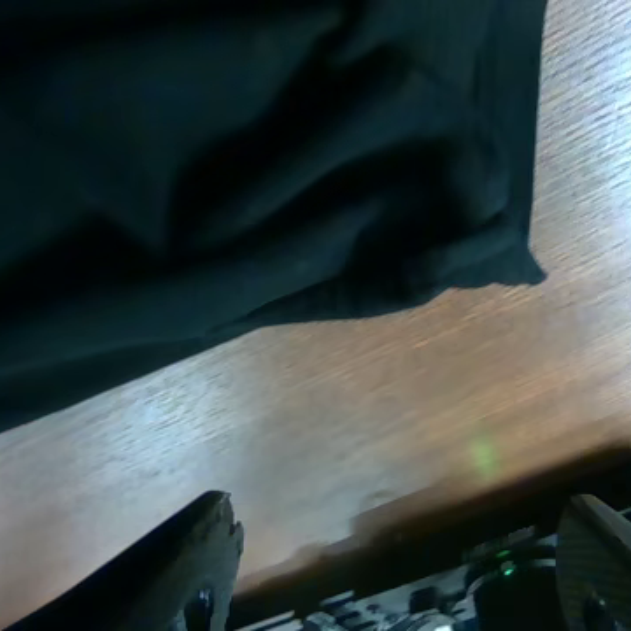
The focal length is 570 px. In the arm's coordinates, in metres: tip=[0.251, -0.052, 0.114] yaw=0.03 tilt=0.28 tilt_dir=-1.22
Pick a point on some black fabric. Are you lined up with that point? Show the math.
Black fabric: at (153, 176)
Where the gripper would land: (368, 220)
Offset right in the image ≈ -0.064 m
Offset up in the image ≈ 0.011 m
Image right, in the arm's axes = (cos(yaw), sin(yaw)) = (cos(0.03), sin(0.03)) = (1.000, 0.030)
Image up, in the arm's axes = (-sin(yaw), cos(yaw)) = (-0.030, 1.000)
Move = offset right × image right + offset up × image up = -0.064 × (1.000, 0.030) + 0.011 × (-0.030, 1.000) = (-0.064, 0.009) m
Goal = tip + move = (0.251, -0.052) + (-0.064, 0.009) = (0.187, -0.043) m
Length of the move = √((-0.064)² + 0.009²) = 0.065 m
Lined up (within 0.02 m)? 0.065 ≥ 0.02, so no
